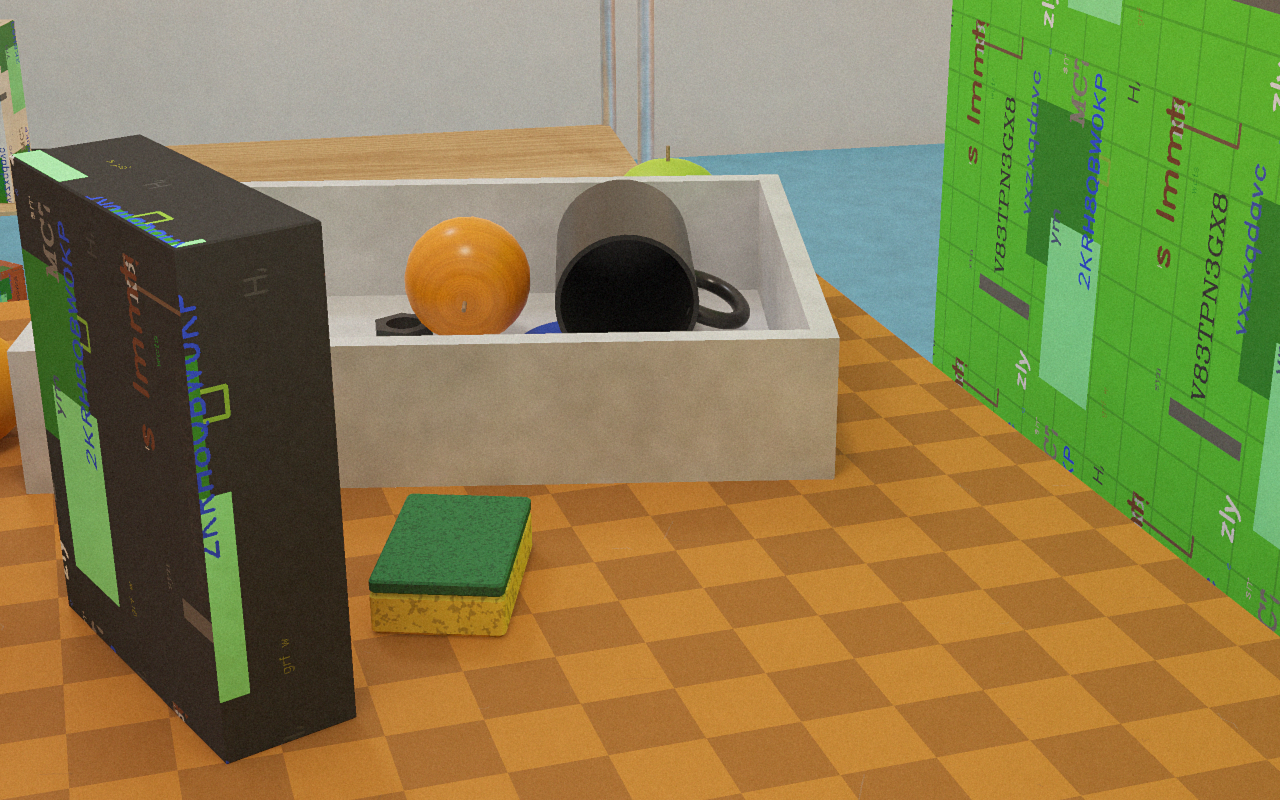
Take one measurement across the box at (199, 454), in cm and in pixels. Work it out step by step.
True size ≈ 24.3 cm
Edges: (159, 144), (240, 758)
Size in pixels = √((240 - 159)² + (758 - 144)²) = 619 px
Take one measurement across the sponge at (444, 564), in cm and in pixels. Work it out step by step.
True size ≈ 6.6 cm
Edges: (376, 563), (525, 567)
Size in pixels = √((525 - 376)² + (567 - 563)²) = 149 px
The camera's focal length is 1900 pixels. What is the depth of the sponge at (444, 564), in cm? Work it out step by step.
Distance = focal length × true size / size in pixels = 1900 × 6.6 / 149 = 84.2 cm
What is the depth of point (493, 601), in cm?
79.3
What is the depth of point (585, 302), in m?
1.147
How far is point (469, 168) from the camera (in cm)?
235.2
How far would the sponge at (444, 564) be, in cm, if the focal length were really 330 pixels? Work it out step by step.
Distance = focal length × true size / size in pixels = 330 × 6.6 / 149 = 14.6 cm
